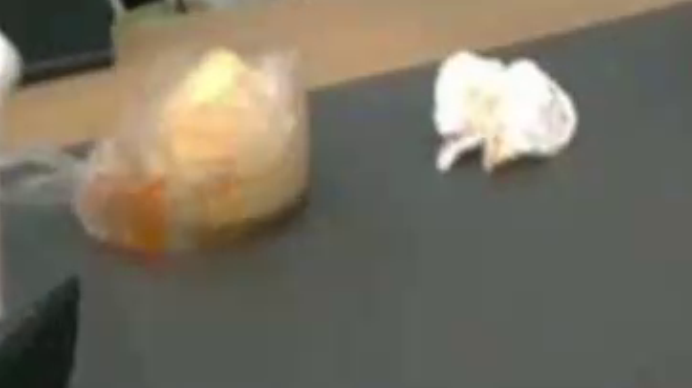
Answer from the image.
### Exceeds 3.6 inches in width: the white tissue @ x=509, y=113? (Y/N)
N.

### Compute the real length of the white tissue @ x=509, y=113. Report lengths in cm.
Around 7.0 centimetres.

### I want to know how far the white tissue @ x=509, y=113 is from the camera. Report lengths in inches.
Around 17.5 inches.

